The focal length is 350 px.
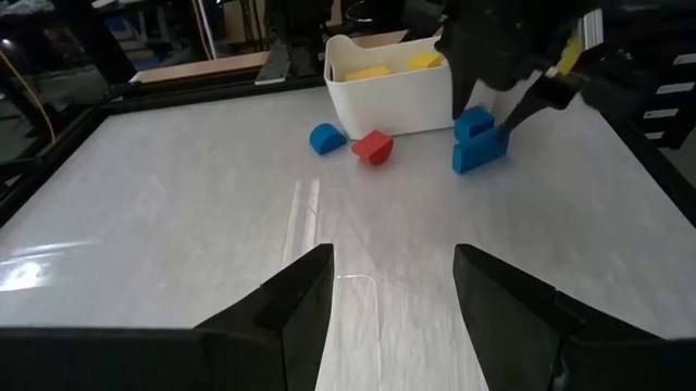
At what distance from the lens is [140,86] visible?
24.23 inches

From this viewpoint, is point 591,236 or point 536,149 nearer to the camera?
point 591,236

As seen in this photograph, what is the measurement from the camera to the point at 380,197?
1.173ft

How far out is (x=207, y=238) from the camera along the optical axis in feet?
1.174

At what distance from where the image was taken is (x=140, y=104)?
0.583 m

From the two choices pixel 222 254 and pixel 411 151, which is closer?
pixel 222 254

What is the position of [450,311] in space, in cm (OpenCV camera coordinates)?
(7.5, 8.4, 26.3)

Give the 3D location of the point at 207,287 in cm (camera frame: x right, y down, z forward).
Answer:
(-12.9, 8.0, 31.5)

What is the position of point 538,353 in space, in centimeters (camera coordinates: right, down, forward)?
(3.3, 2.7, 6.1)

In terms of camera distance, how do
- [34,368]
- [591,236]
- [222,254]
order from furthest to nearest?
[222,254]
[591,236]
[34,368]

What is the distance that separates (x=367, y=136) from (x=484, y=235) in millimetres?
169

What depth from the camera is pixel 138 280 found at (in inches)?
13.14

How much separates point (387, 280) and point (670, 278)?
20.6 centimetres

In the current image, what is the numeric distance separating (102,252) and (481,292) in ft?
1.346

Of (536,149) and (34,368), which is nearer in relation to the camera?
(34,368)

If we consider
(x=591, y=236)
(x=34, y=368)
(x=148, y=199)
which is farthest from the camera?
(x=148, y=199)

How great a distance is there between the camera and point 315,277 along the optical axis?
81 millimetres

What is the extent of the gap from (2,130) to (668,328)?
3554 mm

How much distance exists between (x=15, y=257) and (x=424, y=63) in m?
0.539

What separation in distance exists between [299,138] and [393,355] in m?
0.295

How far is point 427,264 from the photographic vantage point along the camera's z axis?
0.964 feet

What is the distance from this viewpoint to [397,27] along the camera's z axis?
0.735 meters

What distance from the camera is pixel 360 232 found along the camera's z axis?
12.94 inches
